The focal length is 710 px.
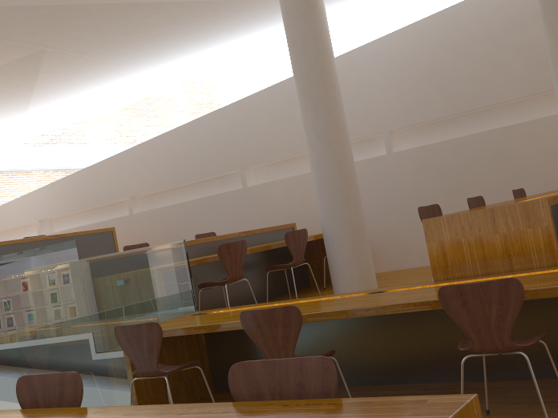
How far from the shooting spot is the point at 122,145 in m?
11.0

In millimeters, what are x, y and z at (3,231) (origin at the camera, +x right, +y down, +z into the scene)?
(-4908, 393, 13031)

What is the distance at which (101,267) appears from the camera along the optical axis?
5794 millimetres

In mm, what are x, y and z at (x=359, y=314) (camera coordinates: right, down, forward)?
(419, 547, 3674)

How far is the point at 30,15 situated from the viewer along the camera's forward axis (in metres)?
7.68

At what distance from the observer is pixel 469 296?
3.06 metres

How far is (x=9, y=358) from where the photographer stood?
4197mm

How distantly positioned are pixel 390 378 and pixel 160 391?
1.55 metres

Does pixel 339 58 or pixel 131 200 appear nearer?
pixel 339 58

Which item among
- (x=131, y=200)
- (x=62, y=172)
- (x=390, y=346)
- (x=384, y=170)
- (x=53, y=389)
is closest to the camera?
(x=53, y=389)

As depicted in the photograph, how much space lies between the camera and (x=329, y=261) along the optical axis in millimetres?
6753

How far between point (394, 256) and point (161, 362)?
417 centimetres

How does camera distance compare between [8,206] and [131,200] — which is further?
[8,206]

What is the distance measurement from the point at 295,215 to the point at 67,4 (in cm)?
367

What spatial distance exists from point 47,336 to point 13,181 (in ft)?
29.2

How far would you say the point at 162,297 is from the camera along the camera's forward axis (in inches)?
201

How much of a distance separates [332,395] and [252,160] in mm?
7641

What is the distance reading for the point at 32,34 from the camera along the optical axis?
8196 millimetres

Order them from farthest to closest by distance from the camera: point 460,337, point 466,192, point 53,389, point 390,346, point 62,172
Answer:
point 62,172 > point 466,192 > point 390,346 > point 460,337 > point 53,389

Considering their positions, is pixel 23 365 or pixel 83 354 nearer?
pixel 23 365

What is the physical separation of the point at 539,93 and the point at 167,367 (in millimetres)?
5004

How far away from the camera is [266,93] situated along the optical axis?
30.5 ft

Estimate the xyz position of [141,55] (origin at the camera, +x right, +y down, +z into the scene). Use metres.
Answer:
(-1.78, -2.00, 9.37)
